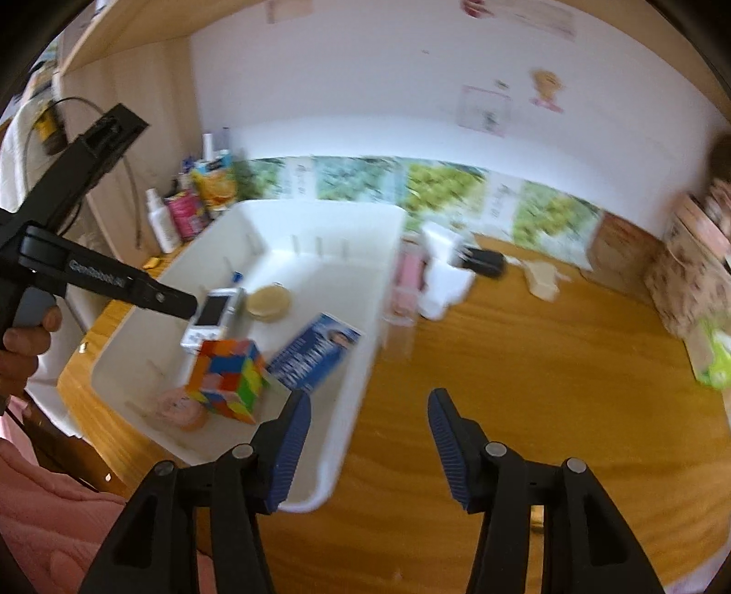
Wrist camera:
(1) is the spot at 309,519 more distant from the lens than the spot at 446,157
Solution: no
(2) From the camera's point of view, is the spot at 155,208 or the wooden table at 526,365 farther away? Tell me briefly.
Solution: That would be the spot at 155,208.
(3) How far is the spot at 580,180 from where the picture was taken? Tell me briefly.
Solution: It's roughly 12.9in from the lens.
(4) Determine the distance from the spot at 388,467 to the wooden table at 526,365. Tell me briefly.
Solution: Approximately 7.0in.
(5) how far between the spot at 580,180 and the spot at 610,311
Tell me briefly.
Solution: My estimate is 8.3in.
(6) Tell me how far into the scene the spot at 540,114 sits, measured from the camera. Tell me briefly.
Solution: That's 11.5in.
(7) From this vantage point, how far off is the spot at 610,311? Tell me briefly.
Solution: 12.0in from the camera.
